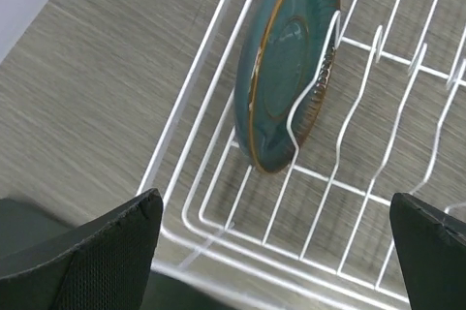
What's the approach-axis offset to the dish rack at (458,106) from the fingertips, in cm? 15.0
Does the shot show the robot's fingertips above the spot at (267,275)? yes
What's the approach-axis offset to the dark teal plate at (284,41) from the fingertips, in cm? 12.6
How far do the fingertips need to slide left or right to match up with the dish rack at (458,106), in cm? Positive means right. +14.7
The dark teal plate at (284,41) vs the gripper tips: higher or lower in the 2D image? higher
